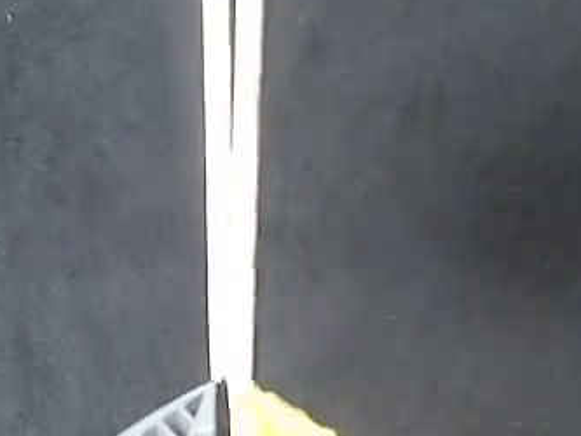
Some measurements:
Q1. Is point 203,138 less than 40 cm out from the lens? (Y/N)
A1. Y

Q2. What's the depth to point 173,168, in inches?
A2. 8.1 in

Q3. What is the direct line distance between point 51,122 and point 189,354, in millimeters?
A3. 70 mm

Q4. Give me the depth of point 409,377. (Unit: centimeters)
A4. 20.9 cm

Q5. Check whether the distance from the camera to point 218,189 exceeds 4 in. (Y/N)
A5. Y

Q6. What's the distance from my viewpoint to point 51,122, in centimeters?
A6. 20.6 cm

